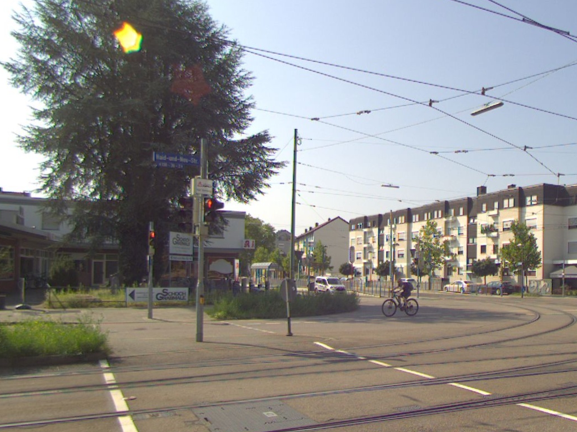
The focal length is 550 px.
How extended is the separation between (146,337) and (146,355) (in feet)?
8.34

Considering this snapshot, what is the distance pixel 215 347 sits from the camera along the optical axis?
11014 millimetres

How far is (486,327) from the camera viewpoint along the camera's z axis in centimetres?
1540

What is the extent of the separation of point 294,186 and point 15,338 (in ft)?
99.7

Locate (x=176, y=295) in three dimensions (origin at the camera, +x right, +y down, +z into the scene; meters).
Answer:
(-5.04, 3.56, 25.78)

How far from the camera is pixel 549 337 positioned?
12892 mm

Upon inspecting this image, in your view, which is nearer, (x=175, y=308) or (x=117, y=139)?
(x=175, y=308)

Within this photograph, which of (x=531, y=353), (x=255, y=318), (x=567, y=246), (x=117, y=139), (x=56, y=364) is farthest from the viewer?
(x=567, y=246)

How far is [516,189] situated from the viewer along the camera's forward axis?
6481 cm

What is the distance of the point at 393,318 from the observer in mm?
18808

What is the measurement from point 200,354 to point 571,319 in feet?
46.0

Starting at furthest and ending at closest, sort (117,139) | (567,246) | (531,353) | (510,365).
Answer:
(567,246) → (117,139) → (531,353) → (510,365)

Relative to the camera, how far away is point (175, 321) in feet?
60.7

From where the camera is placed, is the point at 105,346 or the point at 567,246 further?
the point at 567,246

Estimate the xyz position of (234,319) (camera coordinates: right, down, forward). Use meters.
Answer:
(-1.83, 3.45, 18.99)

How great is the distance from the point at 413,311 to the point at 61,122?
72.8 feet

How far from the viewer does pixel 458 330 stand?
14469 mm

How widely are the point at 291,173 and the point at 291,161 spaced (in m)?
0.85

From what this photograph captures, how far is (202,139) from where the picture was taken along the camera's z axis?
33676 millimetres

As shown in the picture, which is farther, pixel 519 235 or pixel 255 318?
pixel 519 235

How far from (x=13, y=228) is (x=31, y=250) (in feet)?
31.9

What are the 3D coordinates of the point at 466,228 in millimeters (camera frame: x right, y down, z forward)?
(24867, 1582, 74136)

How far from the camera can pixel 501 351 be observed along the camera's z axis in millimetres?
10487
